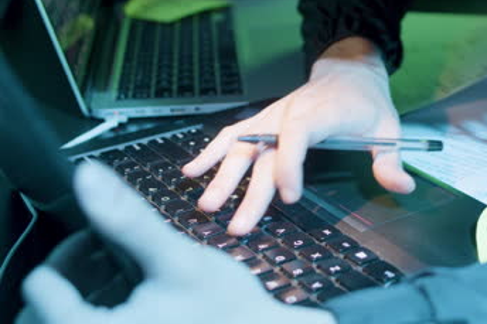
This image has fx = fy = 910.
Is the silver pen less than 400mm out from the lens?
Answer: No
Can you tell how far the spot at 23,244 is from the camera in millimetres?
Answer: 582mm
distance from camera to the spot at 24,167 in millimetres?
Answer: 585mm
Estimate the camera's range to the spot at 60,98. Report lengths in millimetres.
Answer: 753mm
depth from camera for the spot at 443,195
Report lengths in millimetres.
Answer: 626mm
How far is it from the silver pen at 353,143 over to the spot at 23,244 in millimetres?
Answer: 232mm
